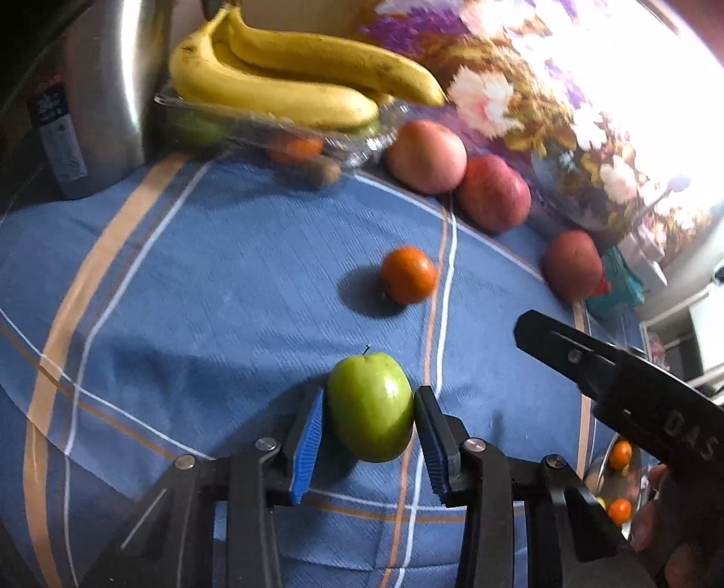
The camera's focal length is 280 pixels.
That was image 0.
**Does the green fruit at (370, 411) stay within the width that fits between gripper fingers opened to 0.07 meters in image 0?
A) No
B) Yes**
B

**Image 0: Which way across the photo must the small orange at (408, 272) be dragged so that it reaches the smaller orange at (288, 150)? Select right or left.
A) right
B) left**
B

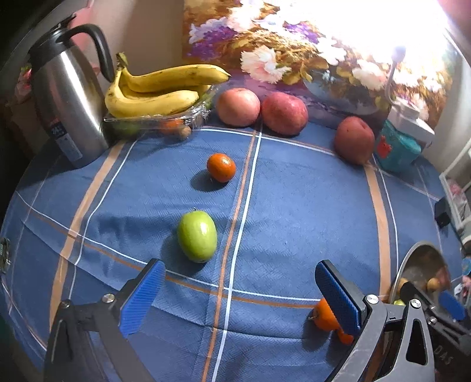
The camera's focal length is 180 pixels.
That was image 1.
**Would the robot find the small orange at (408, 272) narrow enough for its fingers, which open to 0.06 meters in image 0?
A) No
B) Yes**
B

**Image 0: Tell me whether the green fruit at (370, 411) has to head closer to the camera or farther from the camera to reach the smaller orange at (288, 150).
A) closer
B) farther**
B

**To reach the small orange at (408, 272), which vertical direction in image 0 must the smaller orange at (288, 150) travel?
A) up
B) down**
B

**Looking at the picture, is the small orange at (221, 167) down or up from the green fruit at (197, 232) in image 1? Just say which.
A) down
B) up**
B

